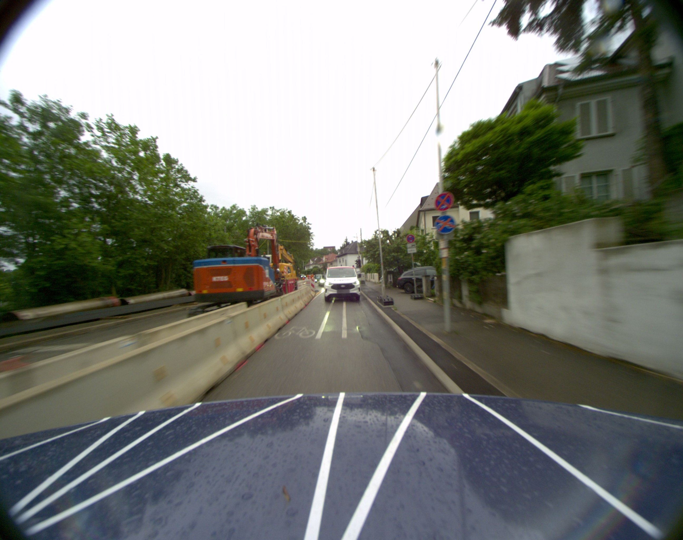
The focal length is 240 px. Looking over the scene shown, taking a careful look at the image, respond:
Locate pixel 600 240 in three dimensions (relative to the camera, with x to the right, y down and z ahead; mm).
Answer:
(3723, -466, 3466)

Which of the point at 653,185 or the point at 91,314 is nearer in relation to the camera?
the point at 653,185

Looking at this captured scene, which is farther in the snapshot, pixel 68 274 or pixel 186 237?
pixel 186 237

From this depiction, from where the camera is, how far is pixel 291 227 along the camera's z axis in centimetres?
5444

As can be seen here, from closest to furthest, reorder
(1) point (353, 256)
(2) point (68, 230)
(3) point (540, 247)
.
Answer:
(3) point (540, 247) < (2) point (68, 230) < (1) point (353, 256)

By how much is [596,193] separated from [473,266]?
8744 millimetres

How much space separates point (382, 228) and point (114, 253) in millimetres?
17623

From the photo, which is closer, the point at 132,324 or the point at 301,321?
the point at 301,321

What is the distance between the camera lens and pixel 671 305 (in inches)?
104

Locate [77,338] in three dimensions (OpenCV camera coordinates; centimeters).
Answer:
(-812, 202, 735)

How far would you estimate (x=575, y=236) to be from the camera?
3724mm

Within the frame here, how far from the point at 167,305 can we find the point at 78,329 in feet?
15.8

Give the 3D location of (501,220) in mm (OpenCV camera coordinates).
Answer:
(4432, -1458, 6705)

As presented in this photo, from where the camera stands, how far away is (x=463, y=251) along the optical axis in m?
6.65

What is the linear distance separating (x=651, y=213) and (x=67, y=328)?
17.3 meters

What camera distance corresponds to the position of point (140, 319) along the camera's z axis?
980cm

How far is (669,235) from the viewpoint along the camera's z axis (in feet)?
12.5

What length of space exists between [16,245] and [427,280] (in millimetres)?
17804

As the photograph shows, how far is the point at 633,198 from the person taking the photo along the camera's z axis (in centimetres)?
954

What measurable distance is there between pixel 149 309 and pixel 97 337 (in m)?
4.66

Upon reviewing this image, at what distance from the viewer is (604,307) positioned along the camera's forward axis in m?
3.33

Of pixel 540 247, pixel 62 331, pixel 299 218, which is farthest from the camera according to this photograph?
pixel 299 218

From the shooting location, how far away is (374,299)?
1376cm
